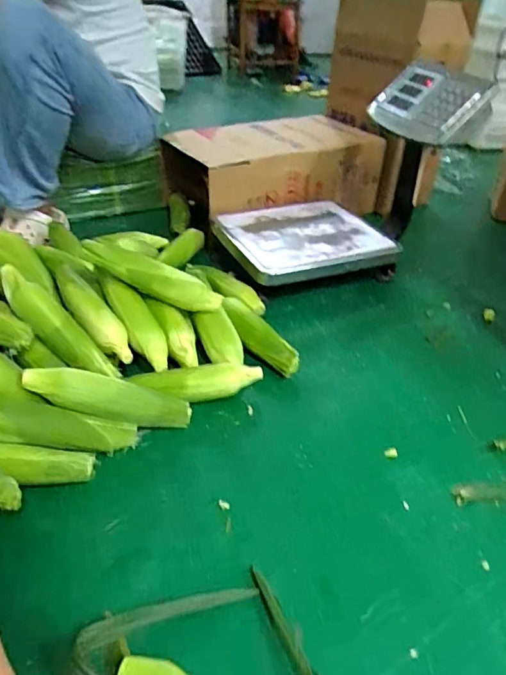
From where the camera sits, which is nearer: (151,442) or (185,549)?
(185,549)

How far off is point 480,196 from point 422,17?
1.865 ft

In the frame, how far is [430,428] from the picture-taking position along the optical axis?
771 millimetres

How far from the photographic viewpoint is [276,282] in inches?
38.35

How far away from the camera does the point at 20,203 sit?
111.3 centimetres

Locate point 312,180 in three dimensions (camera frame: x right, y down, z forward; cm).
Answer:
(14.7, -38.8, 124.0)

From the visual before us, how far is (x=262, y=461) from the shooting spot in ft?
2.310

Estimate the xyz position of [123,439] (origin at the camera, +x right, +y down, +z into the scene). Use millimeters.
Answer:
(-181, 143, 701)

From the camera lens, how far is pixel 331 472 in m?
0.697

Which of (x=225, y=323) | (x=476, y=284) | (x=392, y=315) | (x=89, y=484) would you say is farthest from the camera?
(x=476, y=284)

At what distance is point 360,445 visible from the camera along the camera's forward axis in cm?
73.6

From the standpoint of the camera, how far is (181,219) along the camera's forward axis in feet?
4.704

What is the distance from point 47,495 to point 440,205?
1524 millimetres

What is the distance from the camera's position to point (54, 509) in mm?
620

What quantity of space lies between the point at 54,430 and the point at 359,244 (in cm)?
67.4

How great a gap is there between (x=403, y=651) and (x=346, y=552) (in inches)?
4.60

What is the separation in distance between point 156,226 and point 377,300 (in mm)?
702

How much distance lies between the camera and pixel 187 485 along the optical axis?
0.662 meters

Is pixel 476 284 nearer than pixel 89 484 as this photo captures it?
No

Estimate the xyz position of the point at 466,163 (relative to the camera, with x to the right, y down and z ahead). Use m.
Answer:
(0.677, -0.551, 1.587)

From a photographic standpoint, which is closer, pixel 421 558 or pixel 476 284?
pixel 421 558

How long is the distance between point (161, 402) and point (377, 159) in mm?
994

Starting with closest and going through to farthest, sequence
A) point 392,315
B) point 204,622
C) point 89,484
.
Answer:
1. point 204,622
2. point 89,484
3. point 392,315
